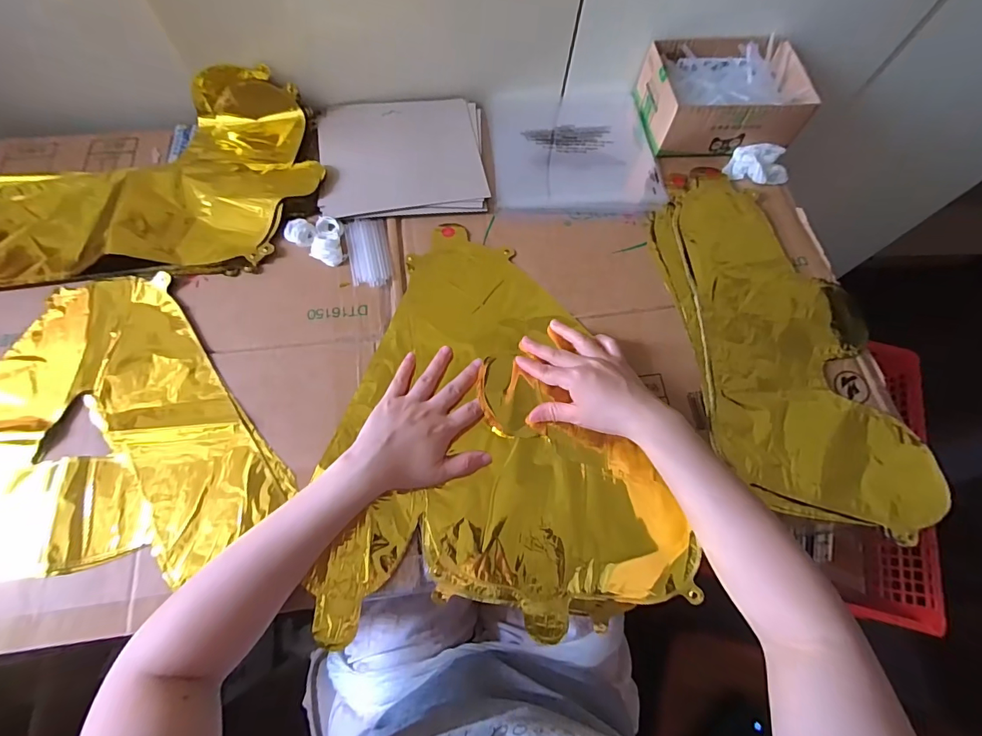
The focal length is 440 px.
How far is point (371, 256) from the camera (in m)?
0.501
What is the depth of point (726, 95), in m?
0.529
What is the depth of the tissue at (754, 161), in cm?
55.9
